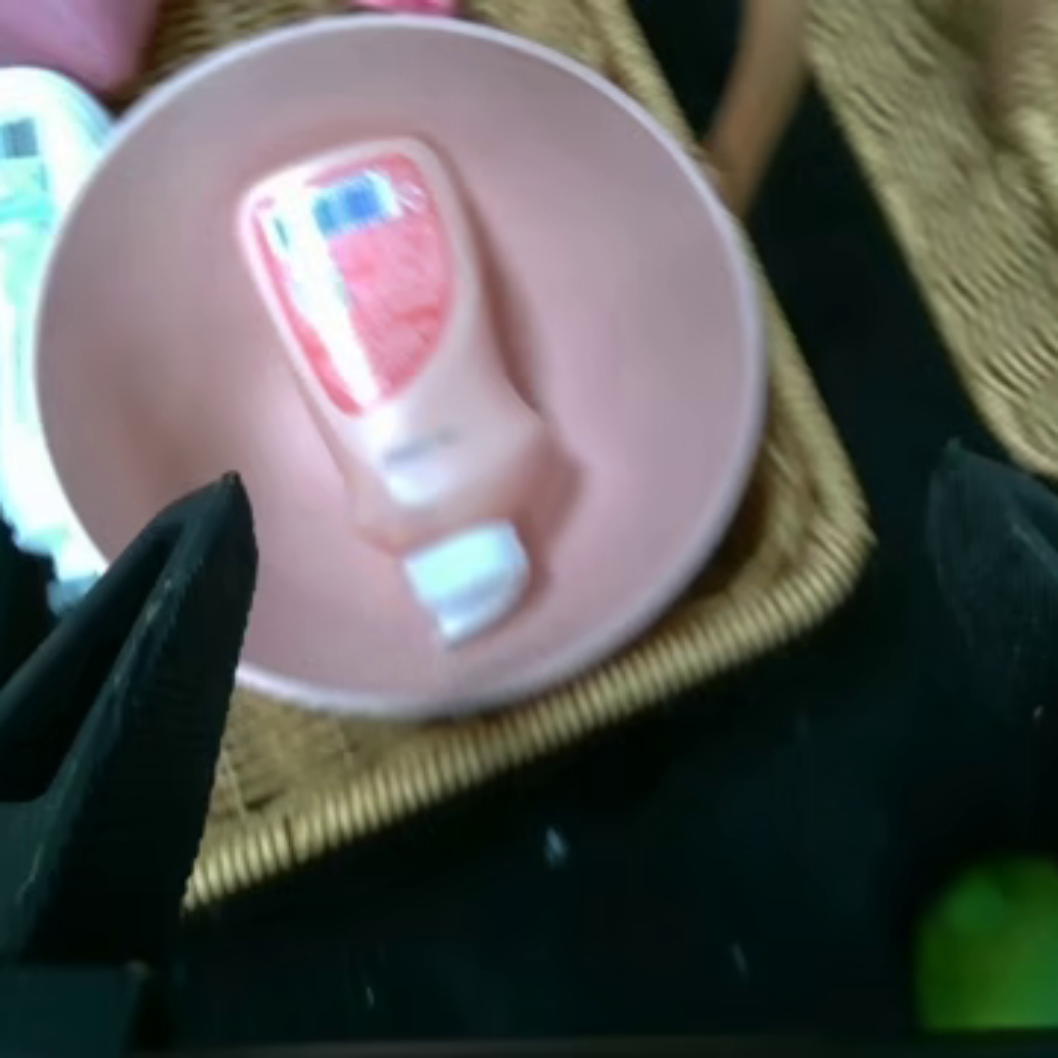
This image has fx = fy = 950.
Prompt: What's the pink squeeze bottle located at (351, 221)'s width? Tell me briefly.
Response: Around 0.045 metres across.

